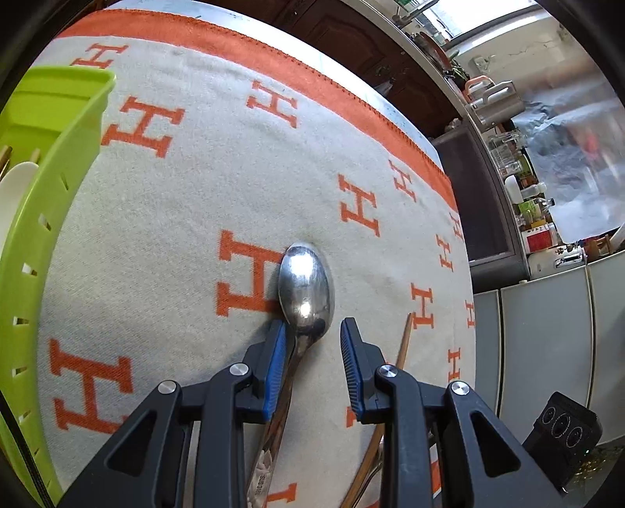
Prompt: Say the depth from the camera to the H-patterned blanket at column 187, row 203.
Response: approx. 11.1 centimetres

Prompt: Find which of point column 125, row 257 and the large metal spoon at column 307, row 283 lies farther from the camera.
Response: the large metal spoon at column 307, row 283

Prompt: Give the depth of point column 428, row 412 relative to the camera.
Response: approx. 6.4 centimetres

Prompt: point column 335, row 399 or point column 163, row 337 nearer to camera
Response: point column 163, row 337

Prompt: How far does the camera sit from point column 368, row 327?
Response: approx. 16.9 centimetres

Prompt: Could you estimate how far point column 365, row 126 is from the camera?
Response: approx. 24.4 centimetres

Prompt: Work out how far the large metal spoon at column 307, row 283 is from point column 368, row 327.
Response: approx. 6.8 centimetres

